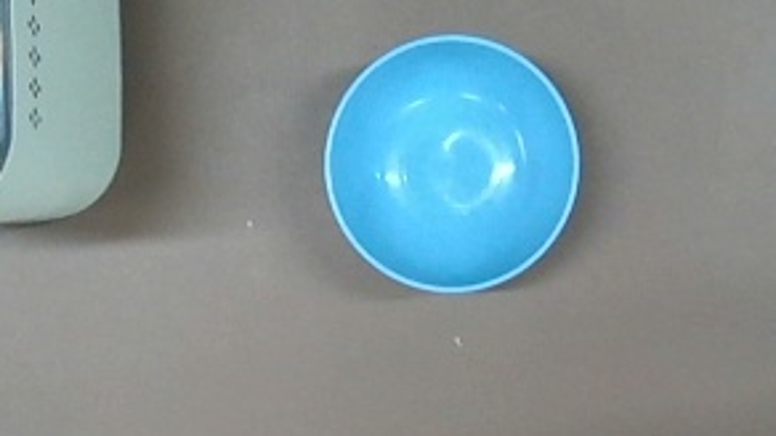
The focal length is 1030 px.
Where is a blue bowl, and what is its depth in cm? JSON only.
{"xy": [453, 144], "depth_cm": 56.7}
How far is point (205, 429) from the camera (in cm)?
60.4
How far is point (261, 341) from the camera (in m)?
0.599
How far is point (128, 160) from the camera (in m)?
0.588
